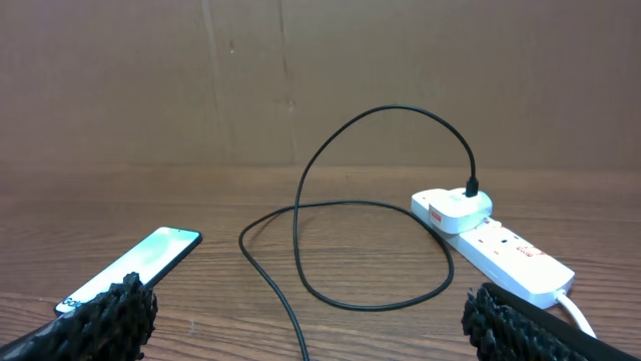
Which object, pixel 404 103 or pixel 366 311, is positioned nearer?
pixel 366 311

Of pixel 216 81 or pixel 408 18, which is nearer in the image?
pixel 408 18

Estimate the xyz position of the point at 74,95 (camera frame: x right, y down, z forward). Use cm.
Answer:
(-51.5, -17.6, 68.2)

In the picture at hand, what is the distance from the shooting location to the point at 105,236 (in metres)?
0.47

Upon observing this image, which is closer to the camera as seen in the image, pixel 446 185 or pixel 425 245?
pixel 425 245

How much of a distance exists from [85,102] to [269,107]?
1.340ft

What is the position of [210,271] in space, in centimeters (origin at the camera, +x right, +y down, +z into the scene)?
(-12.6, 10.9, 38.4)

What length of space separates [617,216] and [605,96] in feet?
0.69

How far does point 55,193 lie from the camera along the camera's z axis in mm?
612

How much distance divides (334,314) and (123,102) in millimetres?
620

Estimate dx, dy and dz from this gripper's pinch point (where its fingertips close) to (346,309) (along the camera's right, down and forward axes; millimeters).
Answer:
(28, 94, 225)

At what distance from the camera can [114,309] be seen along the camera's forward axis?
0.08 m

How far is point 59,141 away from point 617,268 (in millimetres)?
1007

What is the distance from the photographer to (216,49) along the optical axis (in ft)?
1.95

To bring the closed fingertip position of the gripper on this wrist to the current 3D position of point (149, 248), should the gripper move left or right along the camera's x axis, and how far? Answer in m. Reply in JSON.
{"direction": "left", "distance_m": 0.218}

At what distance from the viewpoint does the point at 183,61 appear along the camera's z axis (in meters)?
0.61

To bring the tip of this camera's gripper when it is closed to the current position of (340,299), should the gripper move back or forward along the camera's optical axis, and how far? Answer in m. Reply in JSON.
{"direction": "forward", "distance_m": 0.237}

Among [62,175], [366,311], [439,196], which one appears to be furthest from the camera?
[62,175]

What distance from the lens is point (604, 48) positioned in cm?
49.0

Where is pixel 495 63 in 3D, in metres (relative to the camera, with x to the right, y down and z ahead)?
(0.289, -0.187, 0.525)

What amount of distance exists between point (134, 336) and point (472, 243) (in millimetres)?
354

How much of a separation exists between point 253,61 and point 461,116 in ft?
1.25

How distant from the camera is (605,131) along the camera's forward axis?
53.4 cm

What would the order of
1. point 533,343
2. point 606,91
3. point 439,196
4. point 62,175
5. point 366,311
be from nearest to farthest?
1. point 533,343
2. point 366,311
3. point 439,196
4. point 606,91
5. point 62,175

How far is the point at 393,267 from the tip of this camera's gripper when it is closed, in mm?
296

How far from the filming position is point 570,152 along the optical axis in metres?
0.56

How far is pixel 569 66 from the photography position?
50.7 centimetres
